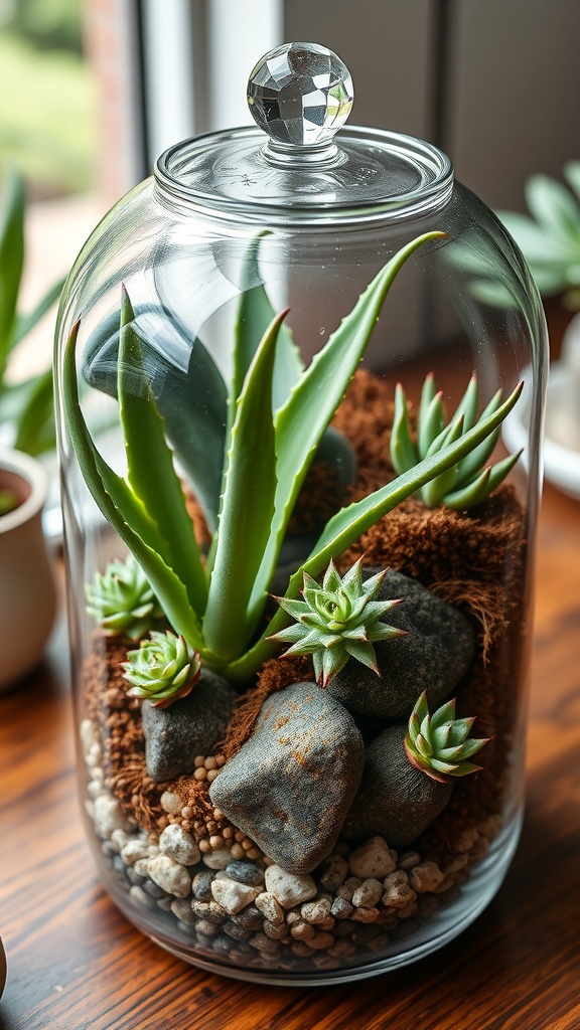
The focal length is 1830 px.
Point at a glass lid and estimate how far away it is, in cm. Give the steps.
Position in the image: (305, 151)
Edges: (167, 151), (448, 159)
Size in pixels = √((448 - 167)² + (159 - 151)²) = 281 px
True size ≈ 9.2 cm
Distance from the camera = focal length × true size / size in pixels = 1830 × 9.2 / 281 = 59.9 cm
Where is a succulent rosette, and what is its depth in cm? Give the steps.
Position in the image: (337, 620)
Edges: (287, 654), (386, 570)
Size in pixels = √((386 - 287)² + (654 - 570)²) = 130 px
True size ≈ 4.1 cm
Distance from the camera = focal length × true size / size in pixels = 1830 × 4.1 / 130 = 57.7 cm
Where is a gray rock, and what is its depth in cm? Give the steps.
Position in the image: (294, 776)
Edges: (274, 858), (317, 687)
Size in pixels = √((317 - 274)² + (858 - 687)²) = 176 px
True size ≈ 5.6 cm
Distance from the camera = focal length × true size / size in pixels = 1830 × 5.6 / 176 = 58.2 cm
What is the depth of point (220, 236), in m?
0.603
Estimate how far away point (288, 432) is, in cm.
62.2
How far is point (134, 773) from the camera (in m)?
0.625
